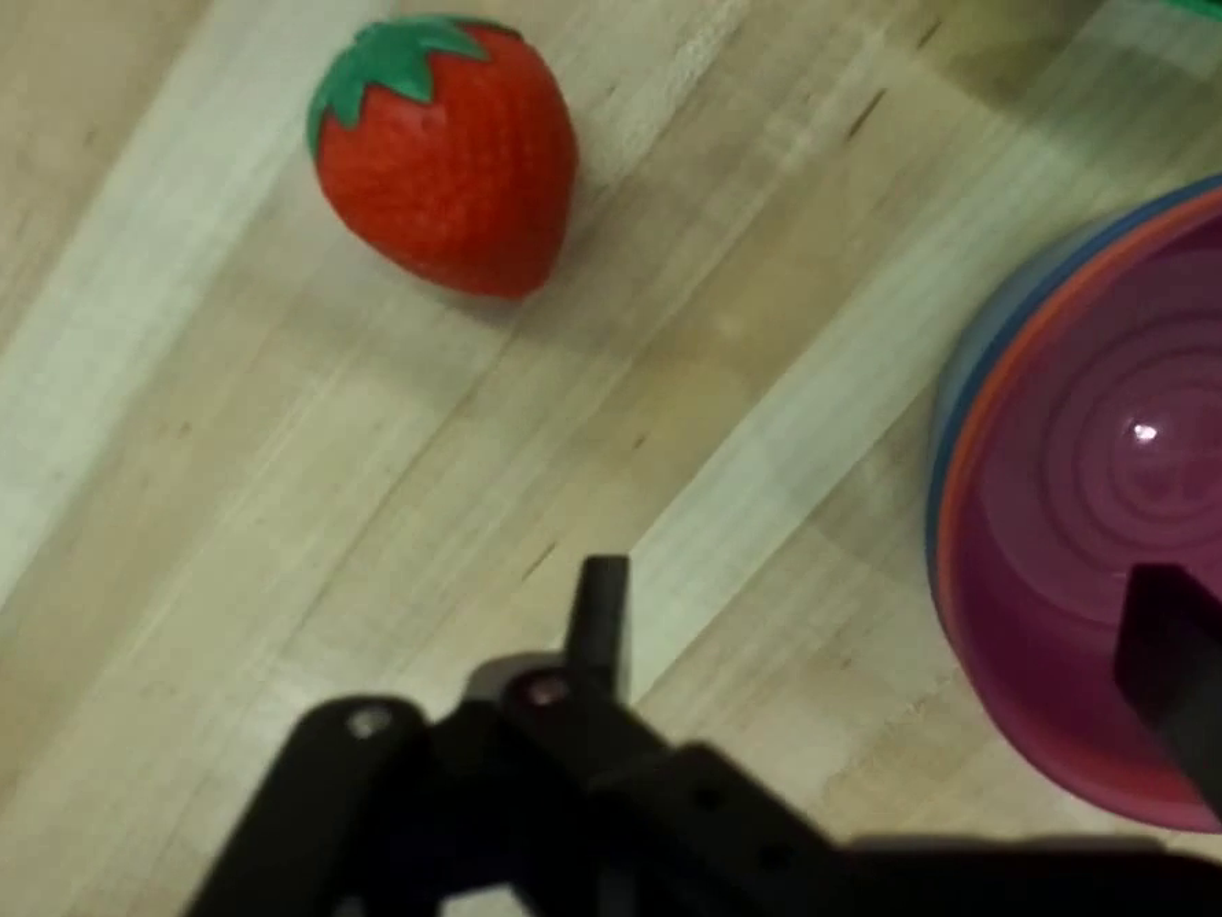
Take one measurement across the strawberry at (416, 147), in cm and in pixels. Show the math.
Real span ≈ 4.5 cm
Edges: (306, 129), (576, 174)
Span in the image = √((576 - 306)² + (174 - 129)²) = 274 px
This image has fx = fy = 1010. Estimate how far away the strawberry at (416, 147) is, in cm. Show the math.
Depth = focal length × real span / span in the image = 1010 × 4.5 / 274 = 16.6 cm
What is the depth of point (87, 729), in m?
0.246
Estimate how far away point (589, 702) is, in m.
0.114
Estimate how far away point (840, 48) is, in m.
0.198
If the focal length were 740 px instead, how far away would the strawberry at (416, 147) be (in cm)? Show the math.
Depth = focal length × real span / span in the image = 740 × 4.5 / 274 = 12.2 cm
